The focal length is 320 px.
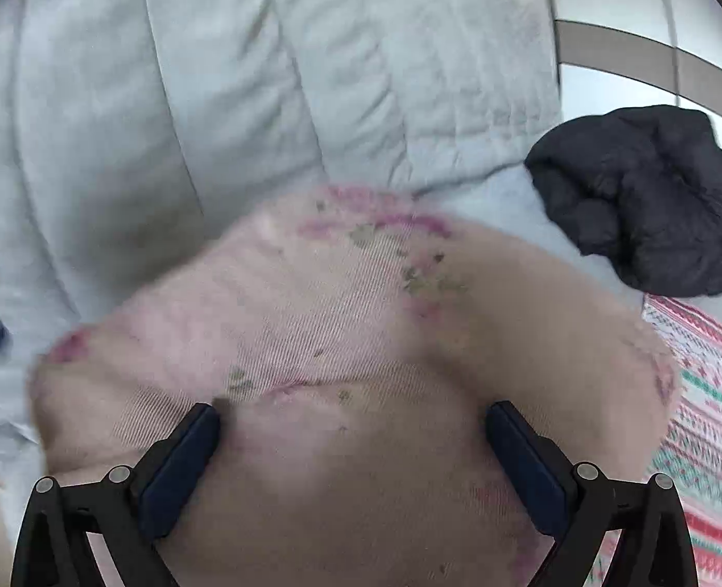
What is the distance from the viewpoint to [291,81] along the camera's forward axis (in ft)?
0.819

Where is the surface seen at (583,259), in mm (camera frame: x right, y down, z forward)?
(283, -47, 333)

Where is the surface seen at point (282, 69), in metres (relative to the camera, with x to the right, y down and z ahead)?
(-0.072, -0.214, 0.240)

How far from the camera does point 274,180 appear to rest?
0.267 m

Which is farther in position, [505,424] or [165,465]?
[505,424]

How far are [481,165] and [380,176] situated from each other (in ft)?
0.887

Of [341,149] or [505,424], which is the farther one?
[341,149]

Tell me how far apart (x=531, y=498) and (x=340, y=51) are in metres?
0.391

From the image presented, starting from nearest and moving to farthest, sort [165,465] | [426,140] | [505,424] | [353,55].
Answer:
[165,465] → [505,424] → [353,55] → [426,140]

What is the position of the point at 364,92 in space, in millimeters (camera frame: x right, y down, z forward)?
(5, -227, 308)

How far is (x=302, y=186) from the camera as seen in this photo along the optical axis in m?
0.288

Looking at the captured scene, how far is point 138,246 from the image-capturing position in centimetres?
19.9

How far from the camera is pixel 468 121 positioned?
45.9cm

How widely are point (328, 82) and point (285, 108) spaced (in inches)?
2.51

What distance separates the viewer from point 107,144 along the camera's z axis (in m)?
0.161

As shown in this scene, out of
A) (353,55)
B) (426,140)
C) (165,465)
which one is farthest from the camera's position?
(426,140)

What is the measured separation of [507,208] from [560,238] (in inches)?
3.98

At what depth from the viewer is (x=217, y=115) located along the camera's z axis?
0.706 ft

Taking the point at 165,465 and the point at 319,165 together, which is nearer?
the point at 165,465

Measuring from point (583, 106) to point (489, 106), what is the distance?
1.368 meters

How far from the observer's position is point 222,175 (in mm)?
234

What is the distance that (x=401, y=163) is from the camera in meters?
0.371

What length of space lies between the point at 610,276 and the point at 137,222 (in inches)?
19.03
